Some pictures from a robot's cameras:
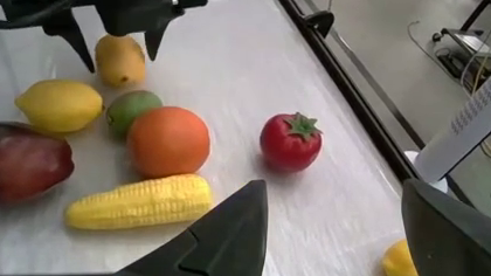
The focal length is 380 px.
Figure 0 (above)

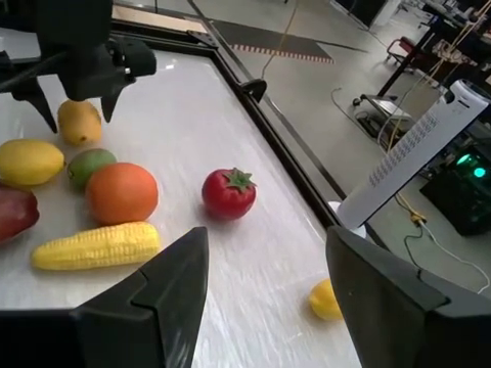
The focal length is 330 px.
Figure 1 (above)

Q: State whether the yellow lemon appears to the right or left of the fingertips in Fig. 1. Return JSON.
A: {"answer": "left"}
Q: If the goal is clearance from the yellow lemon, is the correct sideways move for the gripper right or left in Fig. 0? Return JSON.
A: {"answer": "right"}
